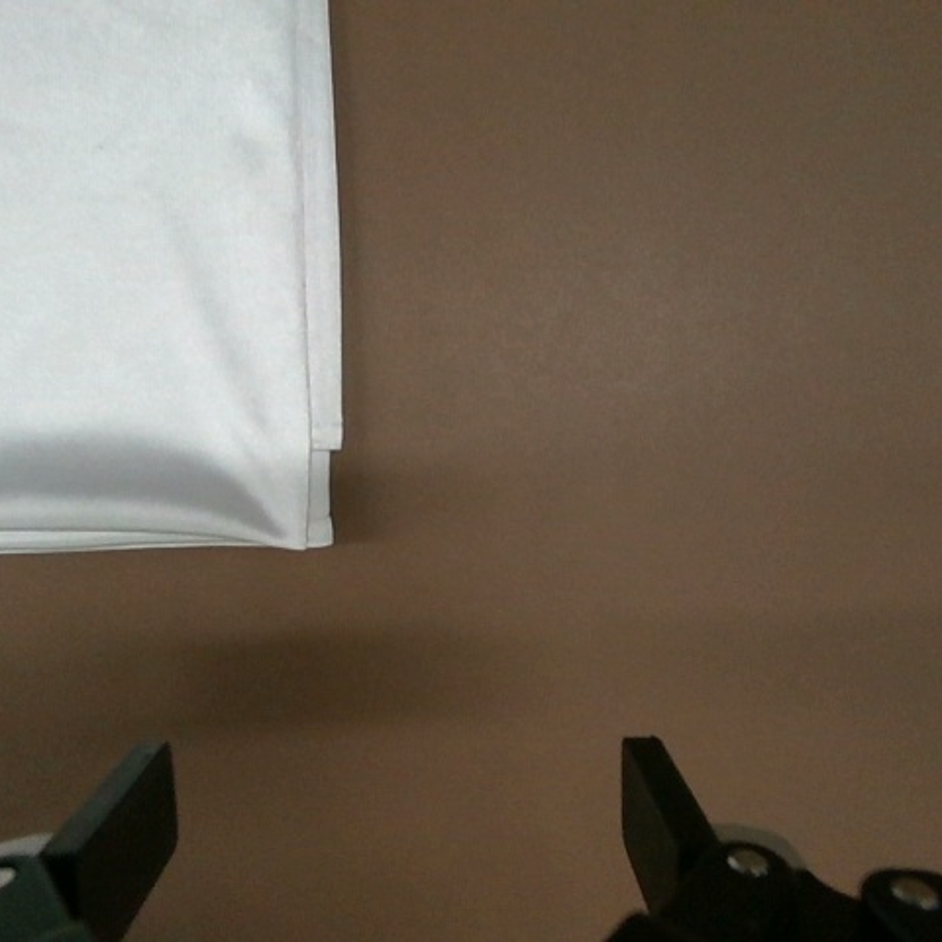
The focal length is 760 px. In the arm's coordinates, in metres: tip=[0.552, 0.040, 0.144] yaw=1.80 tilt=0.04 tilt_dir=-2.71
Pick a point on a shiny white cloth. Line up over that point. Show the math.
Shiny white cloth: pixel (81, 279)
Going straight down, the gripper lands at: (422, 593)
Gap right in the image: about -0.131 m
Gap up in the image: about 0.127 m
Image right, in the arm's axes = (cos(yaw), sin(yaw)) = (cos(1.80), sin(1.80)) = (-0.227, 0.974)
Image up, in the arm's axes = (-sin(yaw), cos(yaw)) = (-0.974, -0.227)
Move = gap right * image right + gap up * image up = -0.131 * (-0.227, 0.974) + 0.127 * (-0.974, -0.227) = (-0.094, -0.156) m
New position = tip + move = (0.552, 0.040) + (-0.094, -0.156) = (0.458, -0.116) m
Distance to move = sqrt((-0.094)^2 + (-0.156)^2) = 0.182 m
Lined up before the move (within 0.02 m)? 0.182 >= 0.02, so no
